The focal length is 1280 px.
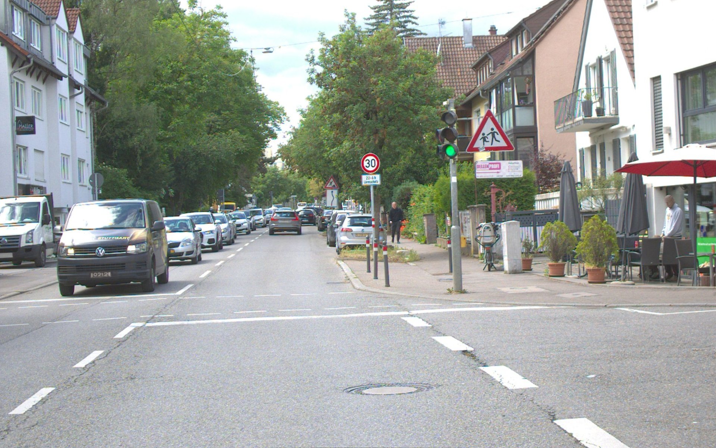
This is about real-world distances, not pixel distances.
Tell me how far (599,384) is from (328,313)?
29.7 ft

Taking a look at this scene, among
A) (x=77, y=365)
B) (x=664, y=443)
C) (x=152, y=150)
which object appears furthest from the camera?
(x=152, y=150)

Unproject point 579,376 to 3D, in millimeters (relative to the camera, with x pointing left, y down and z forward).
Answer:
(-1968, 1342, 11358)

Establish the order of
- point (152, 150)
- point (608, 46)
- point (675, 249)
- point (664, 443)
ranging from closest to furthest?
point (664, 443) < point (675, 249) < point (608, 46) < point (152, 150)

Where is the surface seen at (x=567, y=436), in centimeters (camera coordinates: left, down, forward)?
(-142, 143, 868)

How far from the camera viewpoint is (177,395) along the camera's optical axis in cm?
1089

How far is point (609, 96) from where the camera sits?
39.8 meters

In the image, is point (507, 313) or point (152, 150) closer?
point (507, 313)

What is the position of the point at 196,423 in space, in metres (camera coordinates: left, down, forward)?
(1.20, 1.46, 9.48)

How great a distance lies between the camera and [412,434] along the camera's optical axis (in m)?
8.83

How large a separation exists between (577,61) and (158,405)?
4325cm

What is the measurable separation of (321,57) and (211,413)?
31479 millimetres

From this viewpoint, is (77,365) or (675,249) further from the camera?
(675,249)

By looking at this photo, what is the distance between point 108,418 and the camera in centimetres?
965

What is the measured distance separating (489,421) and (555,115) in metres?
43.5

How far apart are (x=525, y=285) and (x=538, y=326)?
29.8 feet

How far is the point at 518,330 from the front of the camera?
1580cm

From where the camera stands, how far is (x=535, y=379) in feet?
36.9

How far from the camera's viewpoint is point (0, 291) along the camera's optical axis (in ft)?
93.5

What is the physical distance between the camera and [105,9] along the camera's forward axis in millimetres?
70166

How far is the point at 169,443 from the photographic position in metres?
8.69

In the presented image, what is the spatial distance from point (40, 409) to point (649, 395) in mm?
4904

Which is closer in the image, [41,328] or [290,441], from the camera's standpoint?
[290,441]
